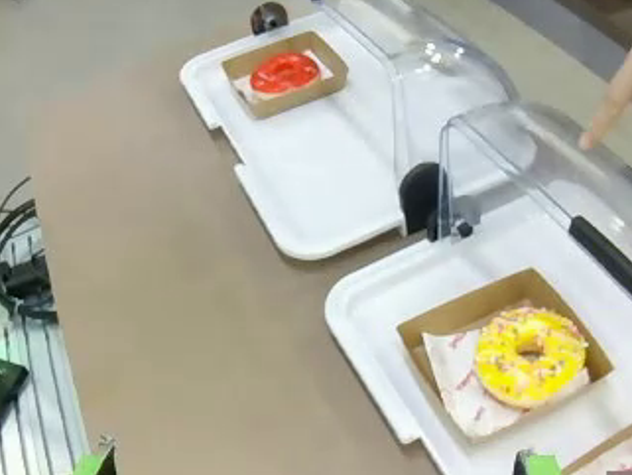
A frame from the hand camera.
**Range to pixel (103, 32) in millimetres?**
approx. 3229 mm

**Could you tell me how far apart pixel (436, 241) and pixel (91, 345) really are in millimetres?**
approx. 360 mm

**Find the distance between pixel (148, 119) and the camera. Give it in millimetres.**
approx. 962 mm

**How far into the scene is pixel (134, 395), counting from the camera in millimetres?**
approx. 645 mm

**please estimate depth for pixel (577, 359)
Give it in millimetres.**
approx. 554 mm

